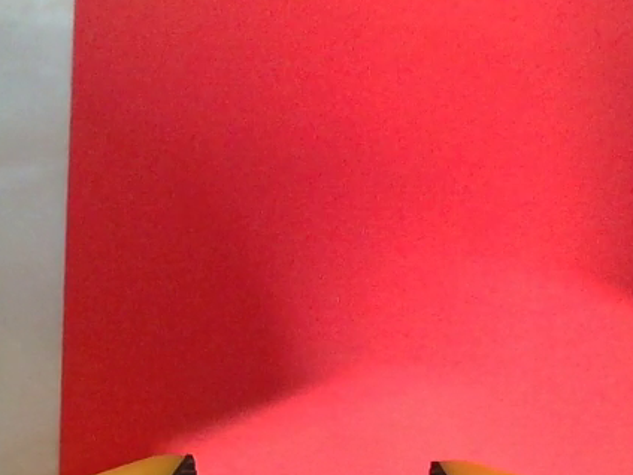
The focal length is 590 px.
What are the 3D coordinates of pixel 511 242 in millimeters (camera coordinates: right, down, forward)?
(36, 1, 109)

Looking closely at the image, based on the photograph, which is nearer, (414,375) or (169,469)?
(169,469)

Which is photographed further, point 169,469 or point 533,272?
point 533,272

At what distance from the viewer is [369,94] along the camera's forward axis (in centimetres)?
9.7

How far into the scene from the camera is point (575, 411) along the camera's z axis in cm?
12.0

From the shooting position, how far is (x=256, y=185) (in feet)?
0.309

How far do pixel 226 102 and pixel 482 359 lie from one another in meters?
0.067

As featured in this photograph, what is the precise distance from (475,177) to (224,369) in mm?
55

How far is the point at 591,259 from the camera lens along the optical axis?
0.113 m

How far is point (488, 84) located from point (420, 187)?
0.068ft

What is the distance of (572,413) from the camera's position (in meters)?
0.120

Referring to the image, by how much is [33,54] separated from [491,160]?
0.244 ft

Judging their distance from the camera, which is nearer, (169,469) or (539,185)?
(169,469)

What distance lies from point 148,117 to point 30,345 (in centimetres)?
3.8

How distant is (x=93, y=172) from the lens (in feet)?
0.283

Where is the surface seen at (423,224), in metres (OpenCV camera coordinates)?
(0.019, -0.002, 0.104)

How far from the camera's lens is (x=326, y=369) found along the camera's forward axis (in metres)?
0.103

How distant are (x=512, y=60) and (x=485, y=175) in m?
0.020

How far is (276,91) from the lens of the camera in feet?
0.305

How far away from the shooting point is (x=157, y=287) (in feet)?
0.301

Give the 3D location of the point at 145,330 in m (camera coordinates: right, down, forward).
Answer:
(-0.027, 0.015, 0.092)
